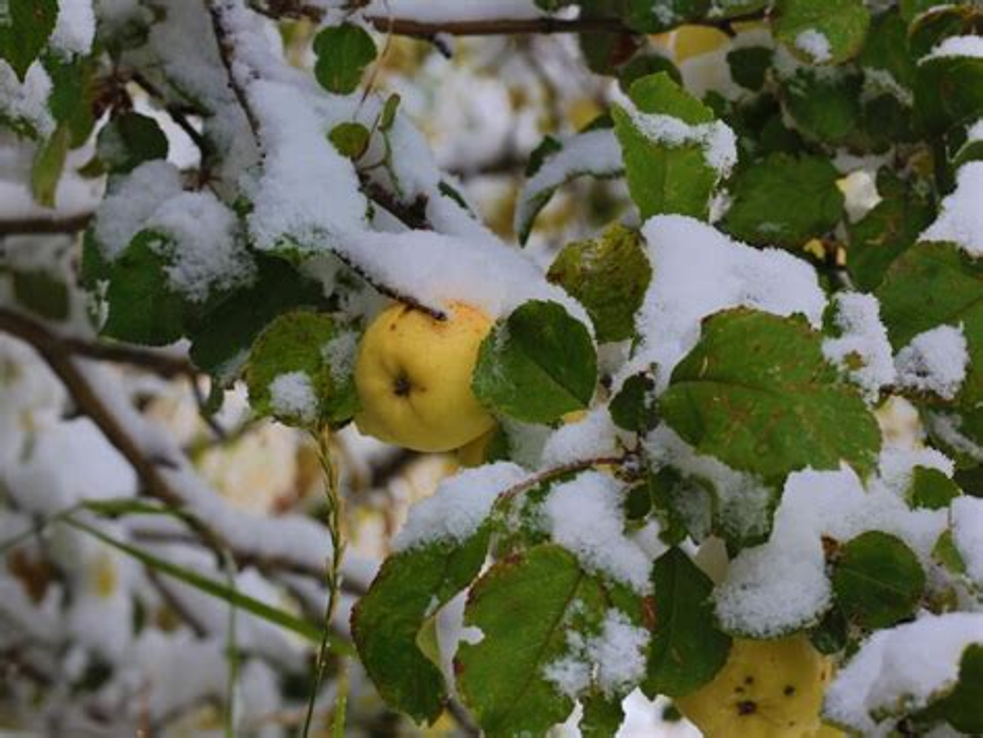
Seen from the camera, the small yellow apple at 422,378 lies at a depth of 36.1 inches.
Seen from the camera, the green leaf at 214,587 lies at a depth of 46.4 inches.
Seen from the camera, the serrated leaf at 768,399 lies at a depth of 31.7 inches.
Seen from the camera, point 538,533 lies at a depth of 33.4 inches.
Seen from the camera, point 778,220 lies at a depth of 43.8 inches.
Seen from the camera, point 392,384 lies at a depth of 36.6 inches.
